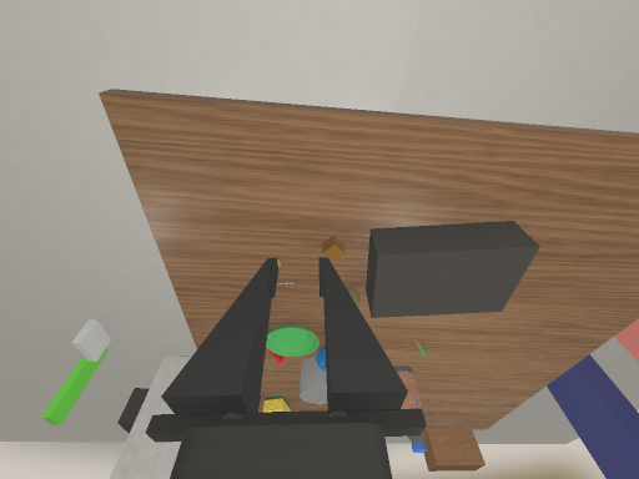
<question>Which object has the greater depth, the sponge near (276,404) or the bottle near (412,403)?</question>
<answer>The sponge.</answer>
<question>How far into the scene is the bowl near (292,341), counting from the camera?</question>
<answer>62.9 centimetres.</answer>
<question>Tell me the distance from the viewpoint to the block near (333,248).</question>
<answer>42.5 centimetres.</answer>
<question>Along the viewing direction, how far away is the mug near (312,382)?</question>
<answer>63.9 centimetres.</answer>
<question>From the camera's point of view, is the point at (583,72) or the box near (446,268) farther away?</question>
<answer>The point at (583,72).</answer>
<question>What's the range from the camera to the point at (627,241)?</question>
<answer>46.0 centimetres.</answer>
